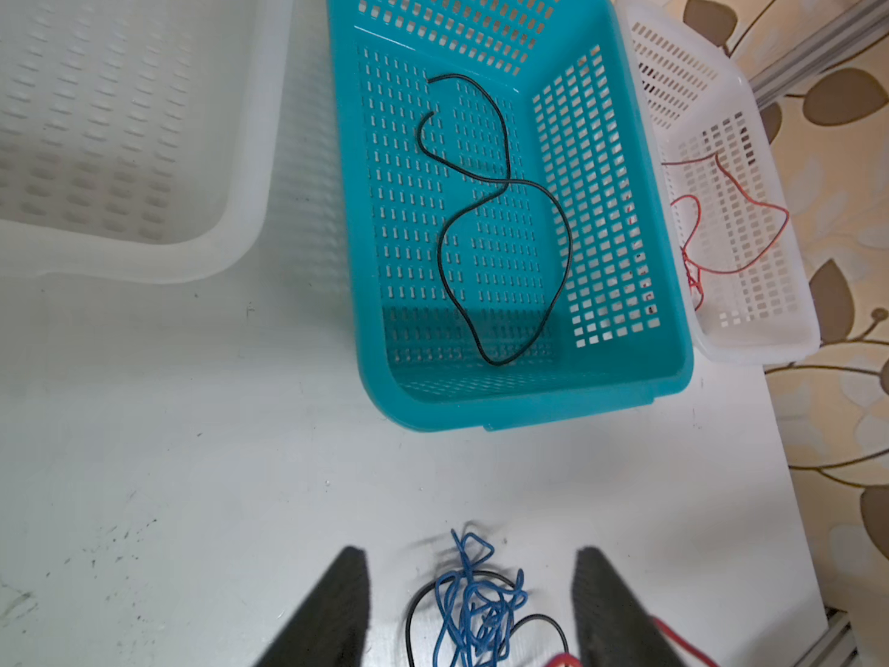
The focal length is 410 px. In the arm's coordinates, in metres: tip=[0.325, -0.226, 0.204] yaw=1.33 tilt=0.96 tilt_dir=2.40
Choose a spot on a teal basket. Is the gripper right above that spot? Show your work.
Teal basket: at (524, 32)
Where the gripper would land: (298, 522)
Error right in the picture ~ 0.135 m
Error up in the picture ~ 0.396 m
Picture right, in the arm's axes = (cos(yaw), sin(yaw)) = (cos(1.33), sin(1.33)) = (0.238, 0.971)
Picture up, in the arm's axes = (-sin(yaw), cos(yaw)) = (-0.971, 0.238)
Move = error right * picture right + error up * picture up = 0.135 * (0.238, 0.971) + 0.396 * (-0.971, 0.238) = (-0.352, 0.225) m
Goal = tip + move = (0.325, -0.226) + (-0.352, 0.225) = (-0.027, -0.001) m
Distance to move = sqrt((-0.352)**2 + 0.225**2) = 0.418 m
Lined up (within 0.02 m)? 0.418 >= 0.02, so no
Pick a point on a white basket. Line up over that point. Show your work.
White basket: at (86, 95)
Where the gripper would land: (298, 522)
Error right in the picture ~ -0.143 m
Error up in the picture ~ 0.217 m
Picture right, in the arm's axes = (cos(yaw), sin(yaw)) = (cos(1.33), sin(1.33)) = (0.238, 0.971)
Picture up, in the arm's axes = (-sin(yaw), cos(yaw)) = (-0.971, 0.238)
Move = error right * picture right + error up * picture up = -0.143 * (0.238, 0.971) + 0.217 * (-0.971, 0.238) = (-0.245, -0.087) m
Goal = tip + move = (0.325, -0.226) + (-0.245, -0.087) = (0.080, -0.313) m
Distance to move = sqrt((-0.245)**2 + (-0.087)**2) = 0.260 m
Already lined up (within 0.02 m)? 0.260 >= 0.02, so no
